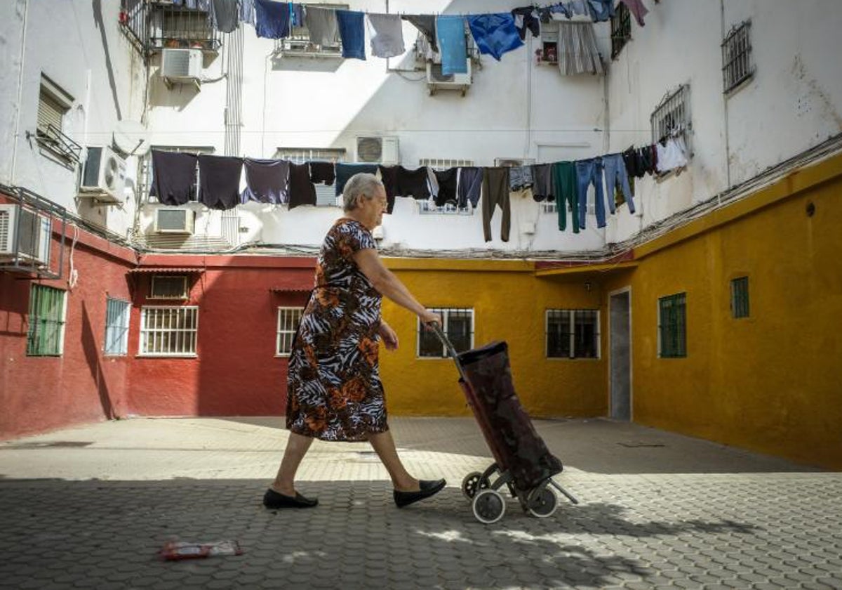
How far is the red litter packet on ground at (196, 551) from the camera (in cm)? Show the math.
Edges: (159, 552), (241, 548)
True span ≈ 35.2 cm
Span in the image = √((241 - 159)² + (552 - 548)²) = 82 px
Focal length ≈ 660 px
Distance = focal length × true span / span in the image = 660 × 35.2 / 82 = 283.3 cm
